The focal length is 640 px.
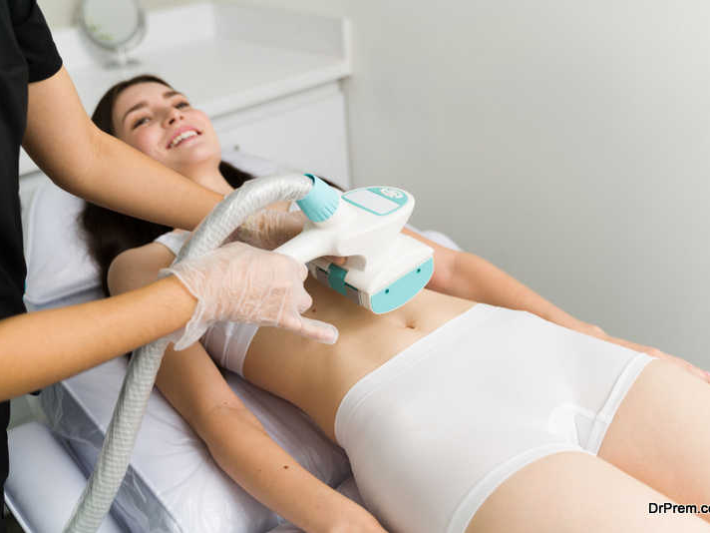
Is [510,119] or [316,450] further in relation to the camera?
[510,119]

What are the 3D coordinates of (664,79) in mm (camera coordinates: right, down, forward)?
(751, -453, 1562)

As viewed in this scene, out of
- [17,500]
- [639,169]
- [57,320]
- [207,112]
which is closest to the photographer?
[57,320]

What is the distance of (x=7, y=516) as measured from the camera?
6.13 ft

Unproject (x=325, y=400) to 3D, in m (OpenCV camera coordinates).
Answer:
(-0.05, 0.23, 1.12)

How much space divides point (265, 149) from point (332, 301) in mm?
1273

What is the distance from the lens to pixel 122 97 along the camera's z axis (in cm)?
157

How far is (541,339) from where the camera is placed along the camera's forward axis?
1.13m

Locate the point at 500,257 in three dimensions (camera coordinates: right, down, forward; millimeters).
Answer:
(479, -31, 2124)

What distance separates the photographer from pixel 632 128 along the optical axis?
5.42 ft

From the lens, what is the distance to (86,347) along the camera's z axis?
66 centimetres

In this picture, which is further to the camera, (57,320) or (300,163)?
(300,163)

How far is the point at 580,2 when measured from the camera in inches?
64.7

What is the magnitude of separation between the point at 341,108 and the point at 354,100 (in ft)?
0.21

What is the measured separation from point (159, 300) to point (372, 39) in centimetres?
175

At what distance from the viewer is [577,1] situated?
165cm

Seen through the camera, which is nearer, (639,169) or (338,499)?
(338,499)

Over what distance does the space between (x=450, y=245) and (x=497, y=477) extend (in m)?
1.01

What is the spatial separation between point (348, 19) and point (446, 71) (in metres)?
0.48

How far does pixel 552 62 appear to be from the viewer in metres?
1.75

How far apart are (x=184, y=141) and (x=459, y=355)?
83cm

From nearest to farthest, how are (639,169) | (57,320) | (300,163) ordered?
(57,320) → (639,169) → (300,163)

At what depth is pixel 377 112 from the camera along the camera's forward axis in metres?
2.36
